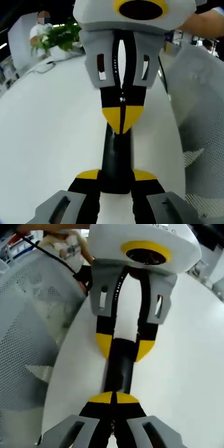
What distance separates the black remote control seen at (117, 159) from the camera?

~11.7cm

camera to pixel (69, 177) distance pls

~11.1cm

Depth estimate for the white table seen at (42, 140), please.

~15.7cm

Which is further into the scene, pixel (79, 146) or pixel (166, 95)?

pixel (166, 95)

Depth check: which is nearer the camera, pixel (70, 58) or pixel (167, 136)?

pixel (167, 136)

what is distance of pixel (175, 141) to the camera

~13.8cm

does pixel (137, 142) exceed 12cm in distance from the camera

yep

